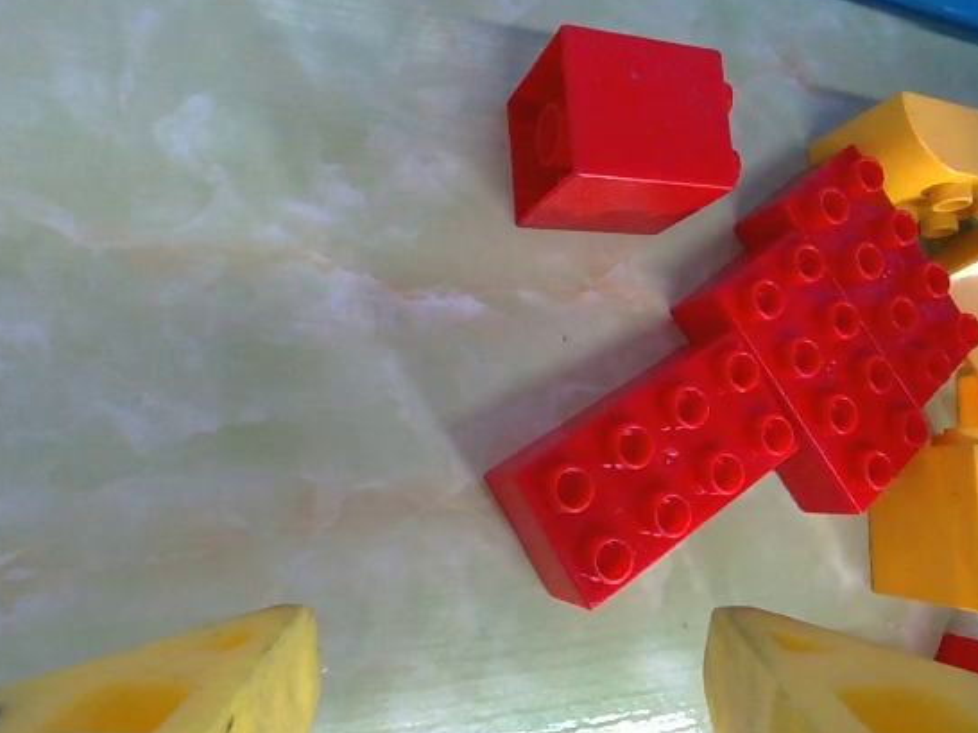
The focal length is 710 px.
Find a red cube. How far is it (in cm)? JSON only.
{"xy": [626, 128], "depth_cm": 14.1}
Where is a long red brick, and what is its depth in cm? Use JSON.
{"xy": [647, 479], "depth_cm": 14.6}
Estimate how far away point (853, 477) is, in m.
0.16
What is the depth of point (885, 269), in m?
0.17
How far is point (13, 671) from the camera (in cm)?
12.0
